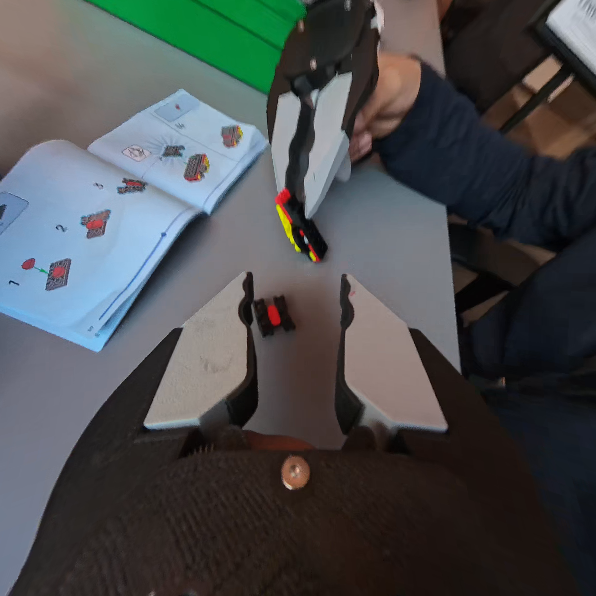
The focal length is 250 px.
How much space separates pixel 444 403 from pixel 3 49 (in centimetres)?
40.1

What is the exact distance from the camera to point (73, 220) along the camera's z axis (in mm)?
155

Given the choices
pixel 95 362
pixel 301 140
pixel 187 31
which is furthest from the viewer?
pixel 187 31

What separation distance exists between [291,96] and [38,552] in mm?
268

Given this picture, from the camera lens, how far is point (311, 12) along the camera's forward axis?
0.20 meters

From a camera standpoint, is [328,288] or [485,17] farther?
[485,17]

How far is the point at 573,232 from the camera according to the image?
295mm

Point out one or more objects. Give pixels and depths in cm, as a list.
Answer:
- open instruction booklet (97, 225): 15.8 cm
- grey table (371, 225): 27.5 cm

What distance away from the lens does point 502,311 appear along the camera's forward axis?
0.996ft

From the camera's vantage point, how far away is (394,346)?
8.5 cm

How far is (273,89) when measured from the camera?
0.707 ft

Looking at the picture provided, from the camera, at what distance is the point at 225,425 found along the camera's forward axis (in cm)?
6.9

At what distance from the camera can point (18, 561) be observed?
105 millimetres

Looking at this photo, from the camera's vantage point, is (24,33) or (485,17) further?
(485,17)

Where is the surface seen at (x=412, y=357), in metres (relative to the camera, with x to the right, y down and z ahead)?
(0.037, 0.019, 0.081)

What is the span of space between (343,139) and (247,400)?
0.615 feet

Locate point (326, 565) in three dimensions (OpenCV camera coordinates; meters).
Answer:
(0.004, 0.042, 0.039)

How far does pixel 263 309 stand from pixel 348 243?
0.394ft
